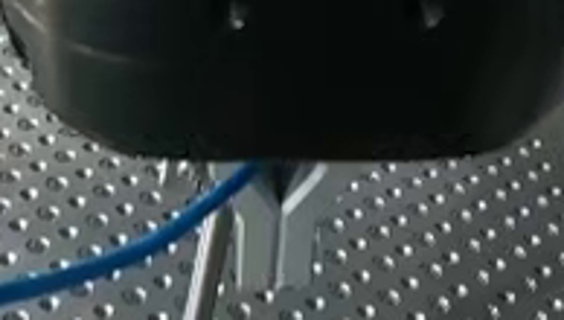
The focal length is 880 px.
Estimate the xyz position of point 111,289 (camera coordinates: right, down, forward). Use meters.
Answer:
(-0.063, 0.048, 0.324)

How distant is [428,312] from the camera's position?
1.150ft

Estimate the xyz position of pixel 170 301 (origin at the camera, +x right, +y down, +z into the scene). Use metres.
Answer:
(-0.042, 0.053, 0.326)

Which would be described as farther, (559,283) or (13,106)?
(13,106)

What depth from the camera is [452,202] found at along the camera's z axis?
1.356 feet

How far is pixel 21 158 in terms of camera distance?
0.376m

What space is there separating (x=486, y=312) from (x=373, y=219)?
6.3cm

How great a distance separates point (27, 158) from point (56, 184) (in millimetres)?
19

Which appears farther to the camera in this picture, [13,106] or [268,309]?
[13,106]

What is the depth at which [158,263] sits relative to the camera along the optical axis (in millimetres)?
341

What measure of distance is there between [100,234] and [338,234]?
10.2cm

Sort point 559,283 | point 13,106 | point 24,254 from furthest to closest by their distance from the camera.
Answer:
point 13,106
point 559,283
point 24,254

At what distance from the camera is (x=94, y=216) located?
1.170 ft

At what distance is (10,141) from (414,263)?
0.601 feet

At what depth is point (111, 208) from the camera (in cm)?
36.2

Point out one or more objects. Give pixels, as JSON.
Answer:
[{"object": "clip", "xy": [280, 237]}]

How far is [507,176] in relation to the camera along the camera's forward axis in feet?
1.446

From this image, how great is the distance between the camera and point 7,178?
1.207 feet
